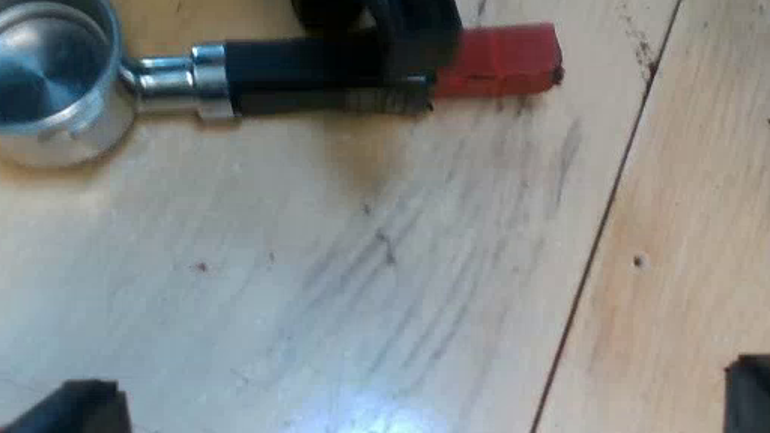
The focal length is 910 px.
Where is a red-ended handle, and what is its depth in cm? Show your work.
Location: (518, 59)
Edge pixels: (494, 27), (499, 94)
Size in the image = sqrt((499 - 494)^2 + (94 - 27)^2) = 67 px
True size ≈ 2.4 cm
Distance = focal length * true size / size in the image = 910 * 2.4 / 67 = 32.6 cm
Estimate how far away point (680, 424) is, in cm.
30.9
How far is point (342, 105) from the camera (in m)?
0.328
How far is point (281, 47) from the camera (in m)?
0.317
